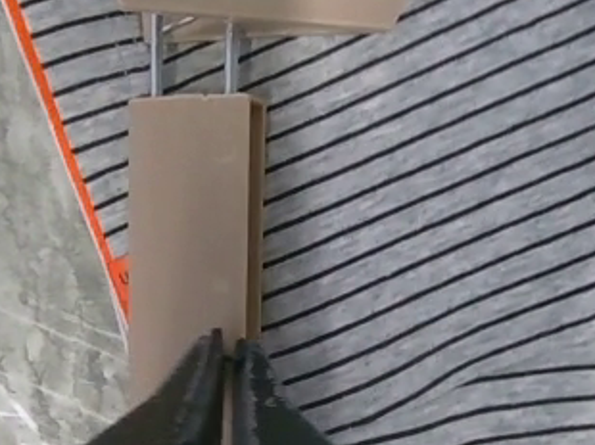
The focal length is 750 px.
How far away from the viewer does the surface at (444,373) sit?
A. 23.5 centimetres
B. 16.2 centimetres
B. 16.2 centimetres
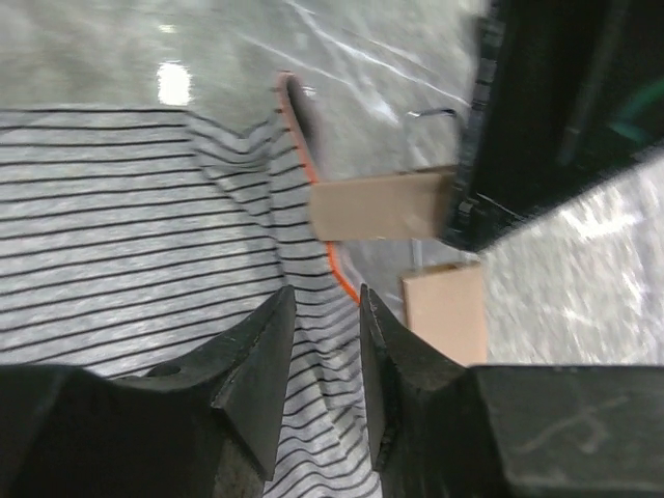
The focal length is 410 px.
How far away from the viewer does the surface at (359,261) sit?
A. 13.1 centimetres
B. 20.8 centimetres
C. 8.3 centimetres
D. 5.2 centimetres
B. 20.8 centimetres
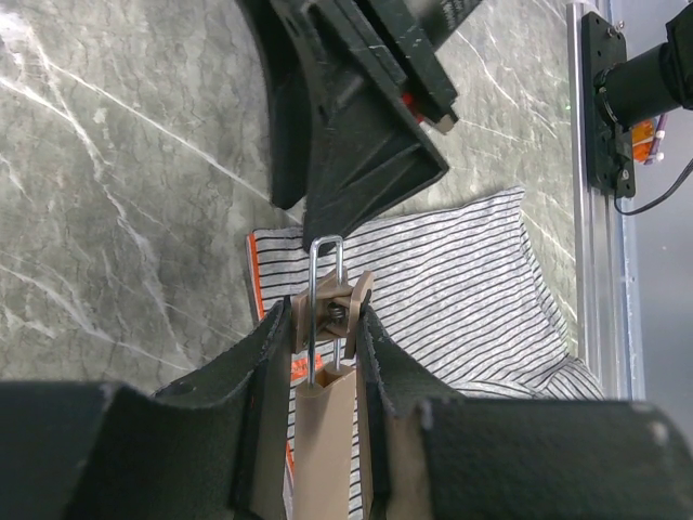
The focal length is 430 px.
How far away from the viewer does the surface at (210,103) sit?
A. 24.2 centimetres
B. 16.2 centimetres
A. 24.2 centimetres
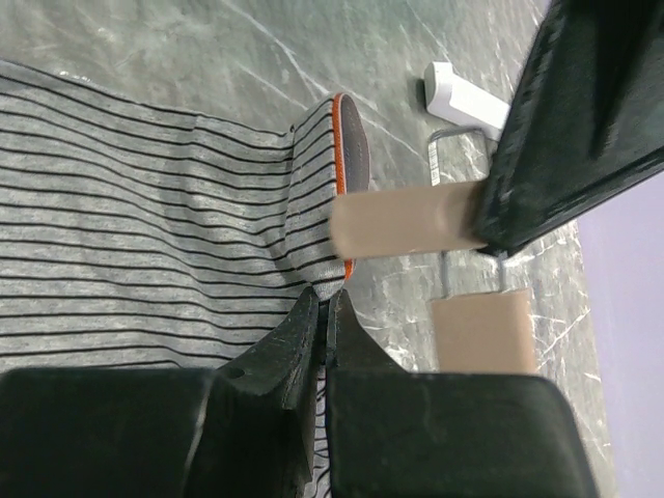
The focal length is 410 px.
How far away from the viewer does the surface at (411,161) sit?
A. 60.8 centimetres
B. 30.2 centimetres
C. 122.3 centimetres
B. 30.2 centimetres
